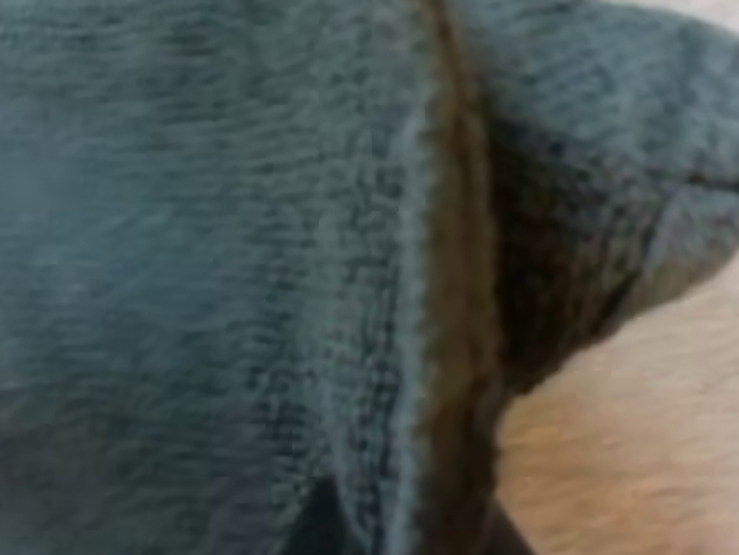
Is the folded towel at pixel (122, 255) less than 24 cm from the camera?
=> Yes
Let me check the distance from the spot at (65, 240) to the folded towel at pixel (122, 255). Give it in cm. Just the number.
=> 1.0
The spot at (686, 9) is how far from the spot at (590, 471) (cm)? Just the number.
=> 9.8
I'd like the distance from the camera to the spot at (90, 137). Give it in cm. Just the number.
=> 15.8
